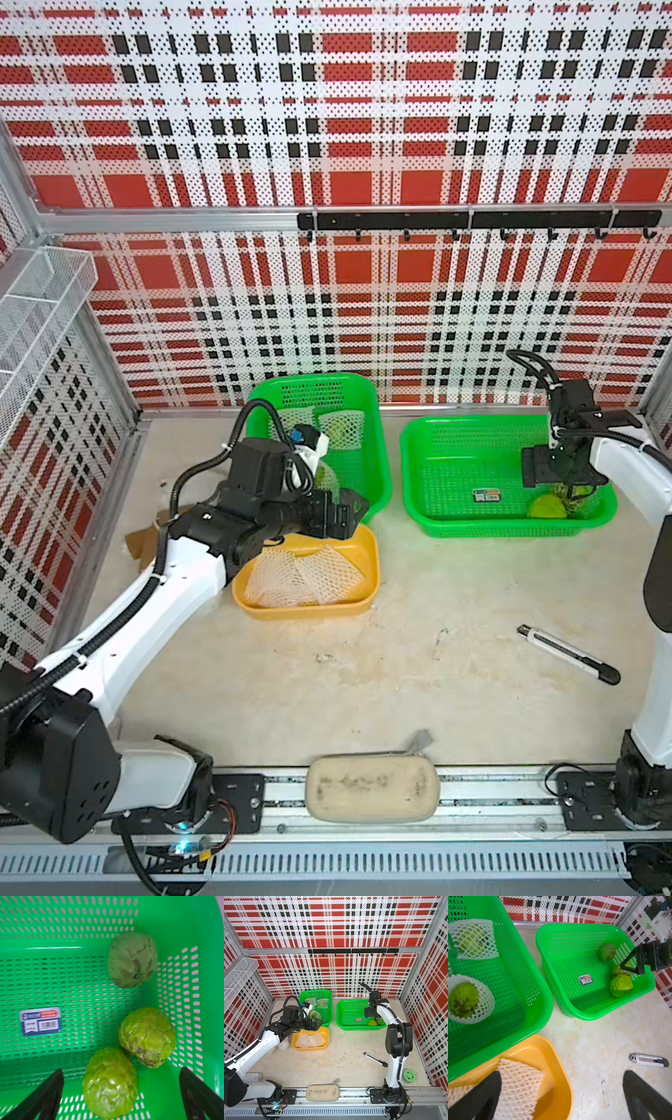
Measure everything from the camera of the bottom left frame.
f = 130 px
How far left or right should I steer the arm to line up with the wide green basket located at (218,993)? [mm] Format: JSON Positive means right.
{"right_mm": 89}
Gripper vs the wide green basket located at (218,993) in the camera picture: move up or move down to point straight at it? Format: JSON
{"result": "up"}
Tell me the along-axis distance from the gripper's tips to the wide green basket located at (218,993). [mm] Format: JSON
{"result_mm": 45}
